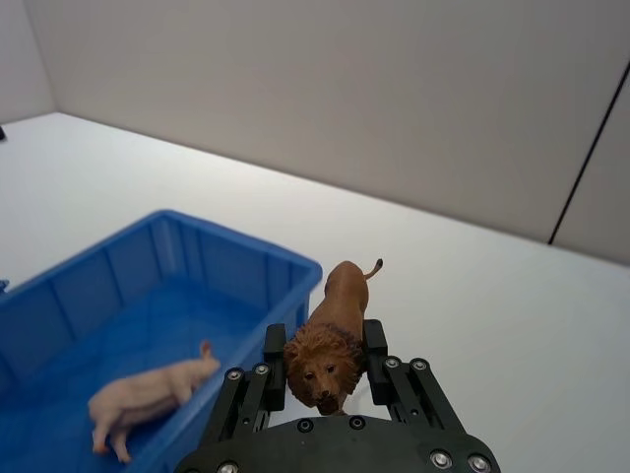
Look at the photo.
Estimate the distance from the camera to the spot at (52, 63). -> 783 millimeters.
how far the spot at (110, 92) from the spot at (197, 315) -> 596 millimeters.
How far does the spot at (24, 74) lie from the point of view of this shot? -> 765 millimeters.
